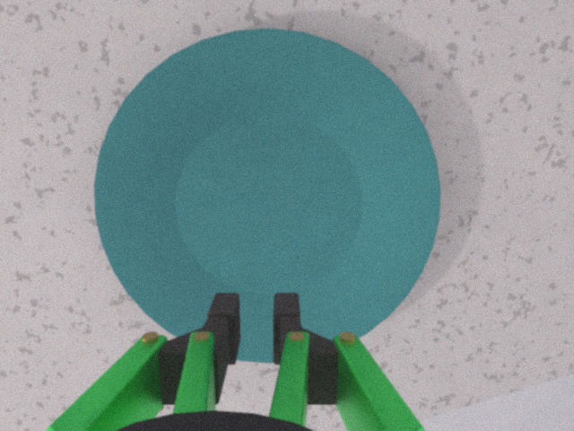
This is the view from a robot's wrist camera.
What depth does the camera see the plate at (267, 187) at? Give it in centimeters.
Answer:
It's about 25.9cm away.
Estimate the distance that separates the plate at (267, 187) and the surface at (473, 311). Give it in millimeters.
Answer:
roughly 180mm
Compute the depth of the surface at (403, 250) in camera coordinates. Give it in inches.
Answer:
It's roughly 10.3in from the lens.
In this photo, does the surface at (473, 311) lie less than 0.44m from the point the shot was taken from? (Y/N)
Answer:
Y
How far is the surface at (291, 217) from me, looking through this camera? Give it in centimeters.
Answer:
Maybe 26.5cm.
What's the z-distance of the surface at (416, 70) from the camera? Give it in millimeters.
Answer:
244mm, roughly.
